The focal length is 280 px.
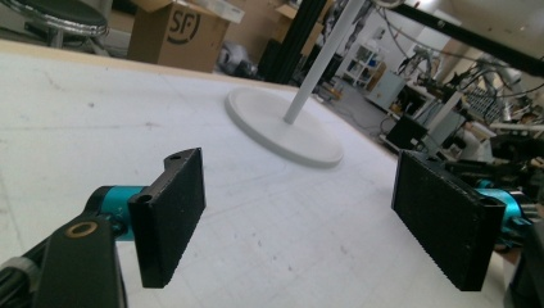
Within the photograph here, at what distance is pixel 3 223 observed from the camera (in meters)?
0.151

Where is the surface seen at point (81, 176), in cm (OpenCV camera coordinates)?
(-13.8, 1.6, 19.9)

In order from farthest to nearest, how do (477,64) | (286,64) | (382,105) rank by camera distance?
(382,105) > (477,64) > (286,64)

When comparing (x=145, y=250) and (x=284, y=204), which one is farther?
(x=284, y=204)

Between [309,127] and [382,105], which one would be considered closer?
[309,127]

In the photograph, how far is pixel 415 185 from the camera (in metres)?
0.089

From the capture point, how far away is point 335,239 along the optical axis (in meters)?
0.278

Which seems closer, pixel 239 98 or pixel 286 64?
pixel 239 98

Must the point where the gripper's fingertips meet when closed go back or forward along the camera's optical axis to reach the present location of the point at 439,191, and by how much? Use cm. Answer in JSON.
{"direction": "back", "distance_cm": 3.6}

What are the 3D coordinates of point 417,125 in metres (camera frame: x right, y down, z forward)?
(1.472, -0.292, 2.807)

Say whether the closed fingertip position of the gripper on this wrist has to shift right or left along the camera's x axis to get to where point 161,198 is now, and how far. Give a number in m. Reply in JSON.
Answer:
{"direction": "left", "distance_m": 0.037}

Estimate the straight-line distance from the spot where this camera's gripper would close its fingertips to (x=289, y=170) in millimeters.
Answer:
237

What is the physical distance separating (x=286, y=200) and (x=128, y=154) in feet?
0.515

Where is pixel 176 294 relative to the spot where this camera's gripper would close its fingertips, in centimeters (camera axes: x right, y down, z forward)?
(-6.6, 7.6, 5.0)

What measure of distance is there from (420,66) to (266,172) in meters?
5.081

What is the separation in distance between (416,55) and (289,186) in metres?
5.068

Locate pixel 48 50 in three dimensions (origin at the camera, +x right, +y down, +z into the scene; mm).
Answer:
(-255, -118, 315)

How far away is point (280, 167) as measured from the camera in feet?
1.135

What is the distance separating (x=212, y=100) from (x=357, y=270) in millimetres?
296

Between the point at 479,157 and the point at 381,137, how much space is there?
121.2 centimetres

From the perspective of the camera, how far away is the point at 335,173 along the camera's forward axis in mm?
404

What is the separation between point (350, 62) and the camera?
4.934m

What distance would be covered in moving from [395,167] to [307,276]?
1.374ft

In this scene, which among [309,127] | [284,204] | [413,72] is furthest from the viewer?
[413,72]

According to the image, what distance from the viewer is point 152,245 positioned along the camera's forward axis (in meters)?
0.066

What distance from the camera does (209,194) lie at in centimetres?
24.7

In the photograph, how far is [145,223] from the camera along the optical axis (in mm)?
65
